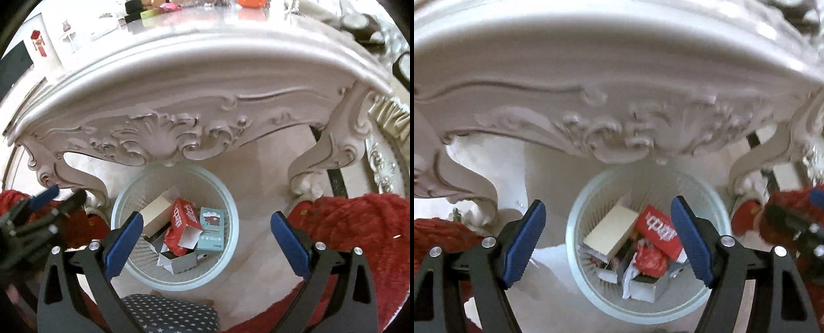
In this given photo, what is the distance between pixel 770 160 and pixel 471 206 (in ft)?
2.380

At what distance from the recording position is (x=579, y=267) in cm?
24.0

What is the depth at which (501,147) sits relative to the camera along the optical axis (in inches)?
21.70

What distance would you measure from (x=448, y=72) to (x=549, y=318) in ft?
1.696

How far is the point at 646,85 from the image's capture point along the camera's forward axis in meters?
0.152

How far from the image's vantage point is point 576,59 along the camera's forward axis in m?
0.116

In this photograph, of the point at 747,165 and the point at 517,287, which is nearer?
the point at 517,287

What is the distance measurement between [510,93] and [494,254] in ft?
0.440

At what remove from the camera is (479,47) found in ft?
0.275

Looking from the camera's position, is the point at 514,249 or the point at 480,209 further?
the point at 480,209

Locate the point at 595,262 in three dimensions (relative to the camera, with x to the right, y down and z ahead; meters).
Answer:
(-0.038, 0.166, 0.318)

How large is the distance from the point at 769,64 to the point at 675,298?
1.041ft

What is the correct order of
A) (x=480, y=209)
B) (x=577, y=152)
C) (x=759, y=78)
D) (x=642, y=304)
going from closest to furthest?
(x=759, y=78), (x=577, y=152), (x=642, y=304), (x=480, y=209)

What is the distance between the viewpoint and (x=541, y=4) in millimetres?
68

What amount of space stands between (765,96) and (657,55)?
0.565 feet

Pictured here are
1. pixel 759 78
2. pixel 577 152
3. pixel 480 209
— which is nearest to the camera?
pixel 759 78

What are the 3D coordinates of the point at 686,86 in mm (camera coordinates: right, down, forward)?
(57, -66, 154)

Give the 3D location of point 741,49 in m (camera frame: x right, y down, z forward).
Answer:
(0.079, -0.072, 0.094)

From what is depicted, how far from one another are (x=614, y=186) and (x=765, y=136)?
84.4 centimetres

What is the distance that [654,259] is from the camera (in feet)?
0.949

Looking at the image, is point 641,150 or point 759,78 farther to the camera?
point 641,150

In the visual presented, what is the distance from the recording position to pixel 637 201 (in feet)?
1.163

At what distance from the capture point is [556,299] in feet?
1.285
